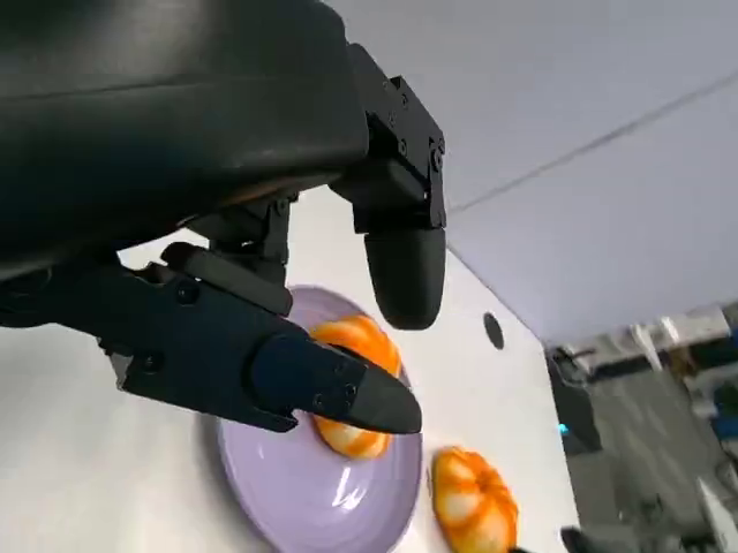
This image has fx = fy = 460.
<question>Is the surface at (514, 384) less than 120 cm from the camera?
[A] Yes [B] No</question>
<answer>[A] Yes</answer>
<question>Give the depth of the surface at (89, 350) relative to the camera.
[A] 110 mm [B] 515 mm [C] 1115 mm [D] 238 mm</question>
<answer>[D] 238 mm</answer>
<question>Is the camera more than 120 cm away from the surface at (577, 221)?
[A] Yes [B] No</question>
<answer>[B] No</answer>
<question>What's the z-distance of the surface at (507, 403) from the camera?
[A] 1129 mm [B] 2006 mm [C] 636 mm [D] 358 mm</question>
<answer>[C] 636 mm</answer>
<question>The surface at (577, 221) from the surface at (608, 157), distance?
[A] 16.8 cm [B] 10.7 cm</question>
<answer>[B] 10.7 cm</answer>
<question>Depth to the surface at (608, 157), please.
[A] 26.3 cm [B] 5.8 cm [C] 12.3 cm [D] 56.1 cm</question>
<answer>[D] 56.1 cm</answer>
